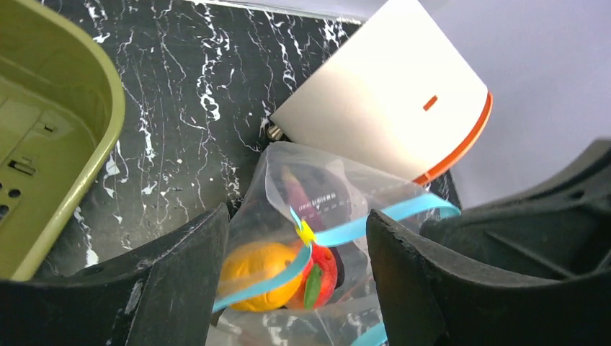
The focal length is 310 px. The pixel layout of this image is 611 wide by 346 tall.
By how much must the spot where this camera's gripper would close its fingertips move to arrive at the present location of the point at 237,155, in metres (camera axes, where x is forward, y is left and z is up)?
(0.315, 0.091, 0.049)

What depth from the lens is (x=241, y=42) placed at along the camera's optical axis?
516mm

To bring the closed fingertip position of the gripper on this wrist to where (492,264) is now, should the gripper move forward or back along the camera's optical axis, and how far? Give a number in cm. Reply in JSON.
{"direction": "forward", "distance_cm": 3.1}

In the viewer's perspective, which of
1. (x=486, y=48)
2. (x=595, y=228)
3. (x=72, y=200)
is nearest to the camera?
(x=595, y=228)

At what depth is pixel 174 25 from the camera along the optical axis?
1.513 ft

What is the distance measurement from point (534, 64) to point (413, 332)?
72.8cm

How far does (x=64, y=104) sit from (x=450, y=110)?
1.381 feet

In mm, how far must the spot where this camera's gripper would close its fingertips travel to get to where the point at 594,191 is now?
150

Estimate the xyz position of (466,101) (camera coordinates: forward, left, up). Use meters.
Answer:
(0.343, -0.185, 0.083)

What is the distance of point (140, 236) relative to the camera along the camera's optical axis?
373mm

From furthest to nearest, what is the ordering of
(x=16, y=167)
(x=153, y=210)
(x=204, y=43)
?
(x=204, y=43)
(x=153, y=210)
(x=16, y=167)

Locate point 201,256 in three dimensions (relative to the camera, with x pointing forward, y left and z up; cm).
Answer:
(11.1, 3.5, -2.9)

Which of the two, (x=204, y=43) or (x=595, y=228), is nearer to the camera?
(x=595, y=228)

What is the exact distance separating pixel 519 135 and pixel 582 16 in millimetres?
225

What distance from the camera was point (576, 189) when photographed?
163 millimetres

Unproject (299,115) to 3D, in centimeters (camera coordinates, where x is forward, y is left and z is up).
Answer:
(37.5, 0.1, 7.2)

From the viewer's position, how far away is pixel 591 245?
161mm

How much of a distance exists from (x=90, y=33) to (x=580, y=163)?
51.8 centimetres

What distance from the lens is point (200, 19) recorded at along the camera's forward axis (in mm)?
487

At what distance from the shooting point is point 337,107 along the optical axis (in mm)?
341

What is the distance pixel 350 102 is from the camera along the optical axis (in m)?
0.334

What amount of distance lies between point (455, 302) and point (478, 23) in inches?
31.77

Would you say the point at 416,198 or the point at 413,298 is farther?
the point at 416,198

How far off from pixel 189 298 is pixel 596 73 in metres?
0.740

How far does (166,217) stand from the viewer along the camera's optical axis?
1.291 feet

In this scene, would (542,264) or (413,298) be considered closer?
(413,298)

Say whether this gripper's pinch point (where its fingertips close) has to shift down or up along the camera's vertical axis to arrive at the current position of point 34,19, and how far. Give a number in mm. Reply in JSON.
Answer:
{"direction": "up", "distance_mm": 138}
